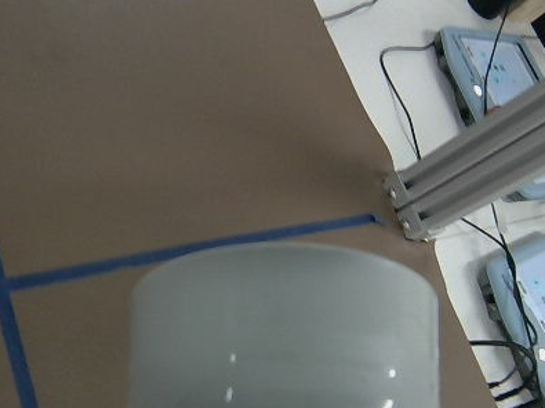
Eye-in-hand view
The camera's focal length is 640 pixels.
Would you say pixel (160, 378) or pixel (62, 8) is farther from the camera?
Answer: pixel (62, 8)
What distance is there between pixel (62, 8) and pixel (119, 76)? Give it in m.
Answer: 0.071 m
Find the distance between pixel (55, 68) and the camera. Give it in m.
Answer: 0.481 m
What's the range from the camera to pixel (119, 76)? Give it in m.
Answer: 0.512 m
How far is pixel (108, 33) from me, looking through this camera? Give it in m.
Answer: 0.526 m
What's the camera's distance to pixel (65, 229)? Give it in m.
Answer: 0.425 m
How far is pixel (160, 378) away from pixel (55, 68)? Give it in m.
Answer: 0.403 m
